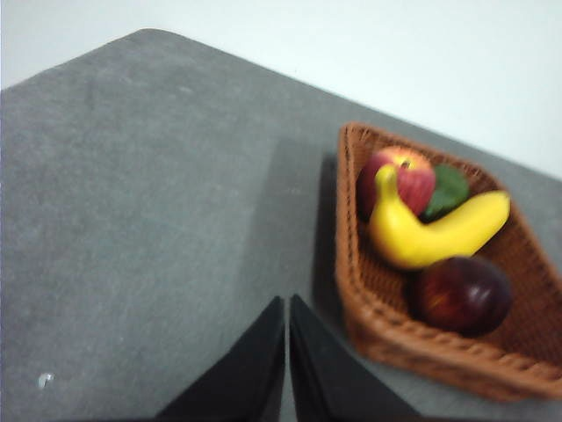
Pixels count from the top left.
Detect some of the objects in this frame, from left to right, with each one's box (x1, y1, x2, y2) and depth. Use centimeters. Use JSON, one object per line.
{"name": "brown wicker basket", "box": [336, 122, 562, 401], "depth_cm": 22.6}
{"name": "red apple", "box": [357, 146, 436, 222], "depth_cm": 35.6}
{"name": "yellow banana", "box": [369, 164, 510, 270], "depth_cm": 30.9}
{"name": "dark purple fruit", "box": [408, 257, 512, 336], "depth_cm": 27.3}
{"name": "green fruit", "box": [420, 164, 469, 222], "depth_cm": 39.9}

